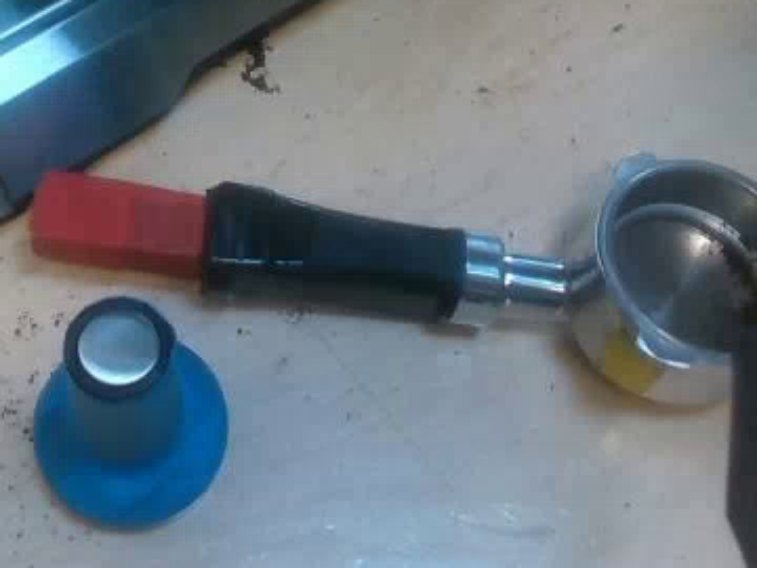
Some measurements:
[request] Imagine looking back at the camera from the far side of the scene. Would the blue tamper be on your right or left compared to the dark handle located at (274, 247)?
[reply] right
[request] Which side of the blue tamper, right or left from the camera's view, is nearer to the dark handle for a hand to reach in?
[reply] right
